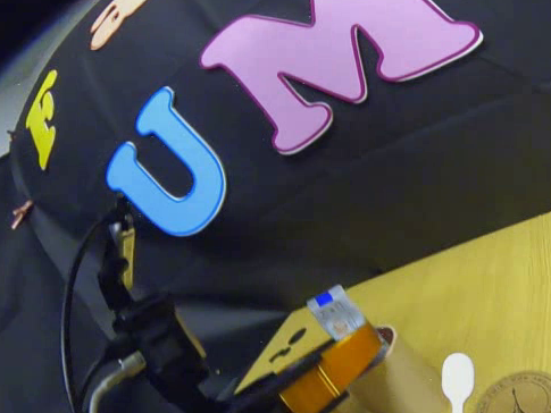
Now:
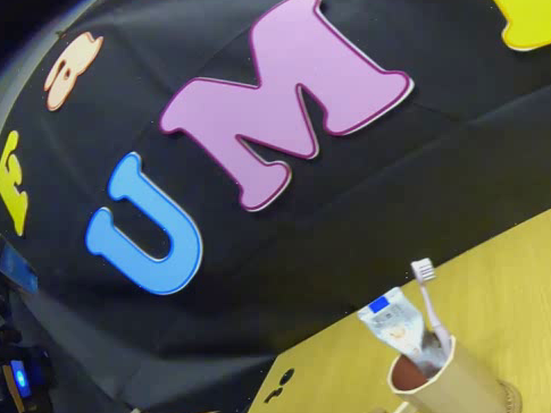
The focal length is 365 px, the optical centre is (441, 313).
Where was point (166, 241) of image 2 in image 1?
[189, 179]
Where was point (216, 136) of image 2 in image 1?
[257, 73]
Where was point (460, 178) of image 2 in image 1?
[520, 144]
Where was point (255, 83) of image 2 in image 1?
[308, 22]
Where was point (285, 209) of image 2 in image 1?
[321, 154]
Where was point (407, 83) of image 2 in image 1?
[476, 35]
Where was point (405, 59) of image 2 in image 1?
[476, 12]
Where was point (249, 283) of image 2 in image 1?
[271, 232]
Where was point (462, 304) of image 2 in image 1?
[504, 279]
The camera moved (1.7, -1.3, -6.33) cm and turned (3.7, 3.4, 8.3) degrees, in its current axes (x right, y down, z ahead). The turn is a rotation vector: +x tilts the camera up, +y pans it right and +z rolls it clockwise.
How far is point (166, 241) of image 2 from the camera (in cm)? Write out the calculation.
Match in image 1: (189, 179)
Lens distortion: too large to triangulate
Depth by eye ≈ 58.7 cm
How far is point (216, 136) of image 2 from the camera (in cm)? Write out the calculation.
Match in image 1: (257, 73)
Lens distortion: too large to triangulate
Depth by eye ≈ 46.1 cm
